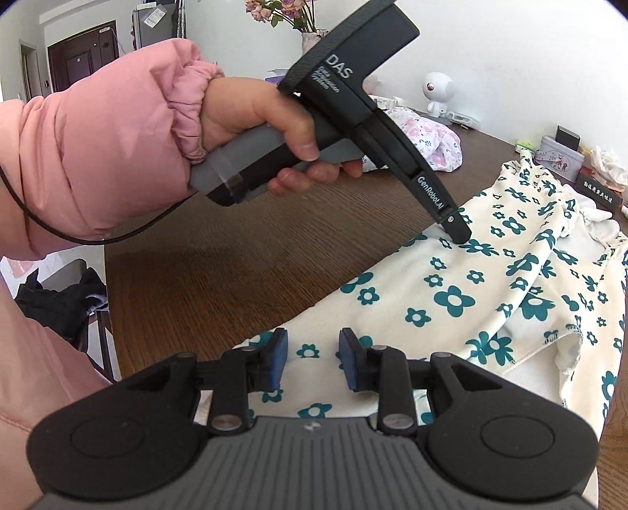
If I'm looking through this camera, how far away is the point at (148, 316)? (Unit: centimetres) 18.9
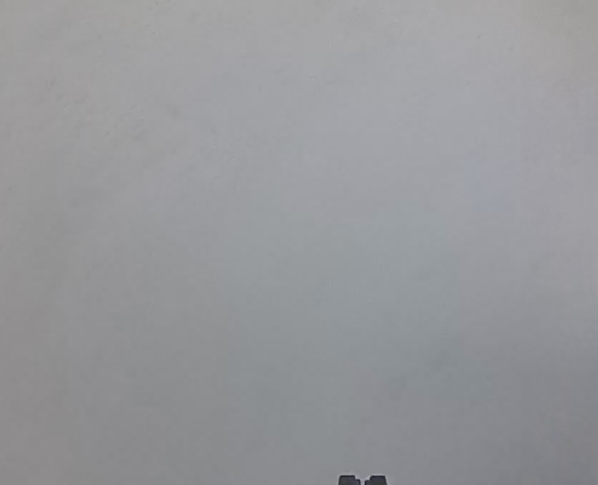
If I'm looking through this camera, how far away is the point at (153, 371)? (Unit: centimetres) 71.8
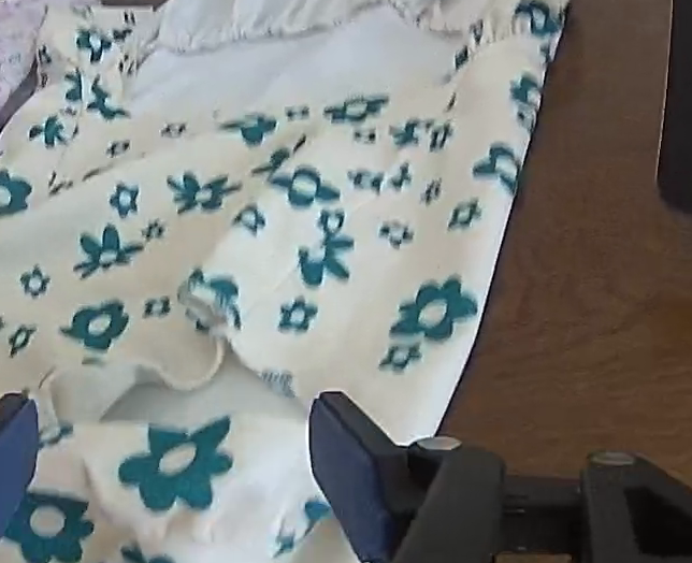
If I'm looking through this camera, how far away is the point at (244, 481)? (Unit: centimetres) 19.6
